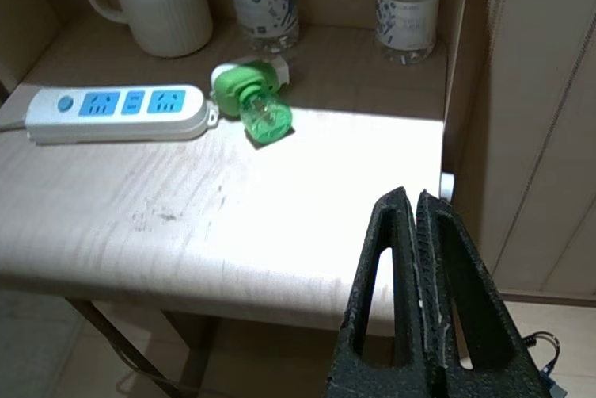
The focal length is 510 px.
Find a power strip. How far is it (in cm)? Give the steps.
Pixel: (142, 112)
Endpoints: (120, 86), (122, 140)
Apparent size = √((122 − 120)² + (140 − 86)²) = 54 px
True size ≈ 5.7 cm
Distance = focal length × true size / apparent size = 510 × 5.7 / 54 = 53.8 cm
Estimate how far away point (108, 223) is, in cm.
47.0
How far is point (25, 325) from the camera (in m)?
1.138
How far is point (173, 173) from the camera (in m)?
0.504
